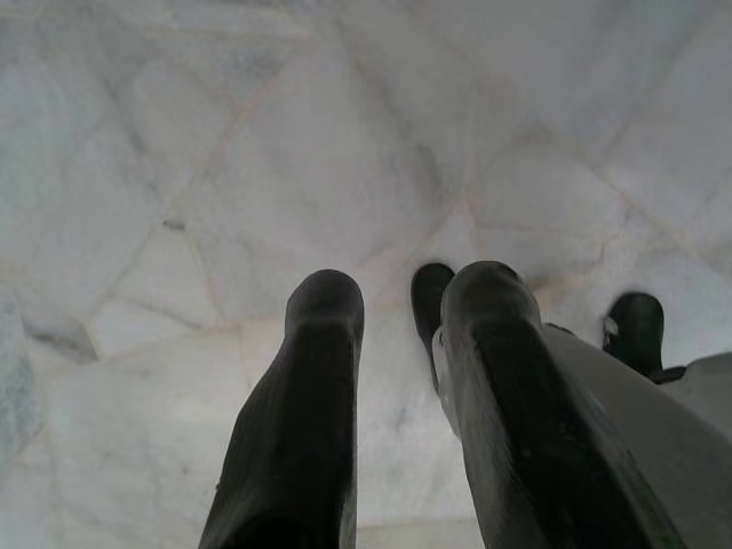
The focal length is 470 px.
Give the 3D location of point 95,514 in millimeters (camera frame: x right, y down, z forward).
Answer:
(-407, 357, 689)

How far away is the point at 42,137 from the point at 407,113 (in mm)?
509

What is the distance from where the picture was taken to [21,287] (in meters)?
0.66

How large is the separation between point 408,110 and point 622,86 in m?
0.28

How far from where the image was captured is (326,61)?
0.61 meters

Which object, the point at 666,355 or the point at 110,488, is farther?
the point at 110,488

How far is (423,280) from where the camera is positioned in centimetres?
60.9

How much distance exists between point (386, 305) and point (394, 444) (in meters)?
0.19

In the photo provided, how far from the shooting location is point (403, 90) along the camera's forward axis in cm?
60.7

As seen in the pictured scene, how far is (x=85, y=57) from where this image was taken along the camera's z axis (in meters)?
0.64

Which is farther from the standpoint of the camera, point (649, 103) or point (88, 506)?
point (88, 506)

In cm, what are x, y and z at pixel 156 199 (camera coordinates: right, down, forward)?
(-29.3, -10.3, 63.8)

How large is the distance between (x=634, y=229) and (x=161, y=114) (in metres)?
0.65

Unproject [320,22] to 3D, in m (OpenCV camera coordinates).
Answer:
(-0.064, -0.332, 0.610)

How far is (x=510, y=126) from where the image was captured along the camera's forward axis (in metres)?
0.60

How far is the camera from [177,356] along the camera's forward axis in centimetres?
65.5

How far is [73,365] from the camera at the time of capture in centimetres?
66.8

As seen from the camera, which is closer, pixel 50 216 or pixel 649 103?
pixel 649 103

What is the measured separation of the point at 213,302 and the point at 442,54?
452 millimetres

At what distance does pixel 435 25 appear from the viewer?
1.974ft

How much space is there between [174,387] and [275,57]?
0.47 metres
